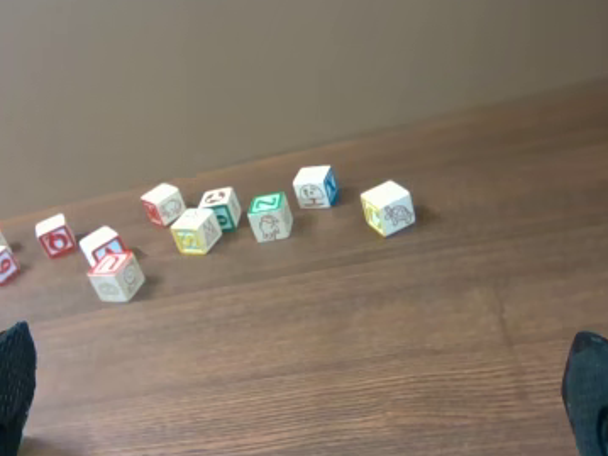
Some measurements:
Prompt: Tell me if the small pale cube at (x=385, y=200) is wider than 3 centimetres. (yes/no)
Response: yes

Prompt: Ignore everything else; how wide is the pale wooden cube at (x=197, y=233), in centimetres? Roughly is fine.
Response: 4 centimetres

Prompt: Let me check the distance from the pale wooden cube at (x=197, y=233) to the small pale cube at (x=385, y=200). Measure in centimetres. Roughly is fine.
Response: 17 centimetres

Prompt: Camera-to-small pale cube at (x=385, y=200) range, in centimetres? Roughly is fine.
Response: 44 centimetres

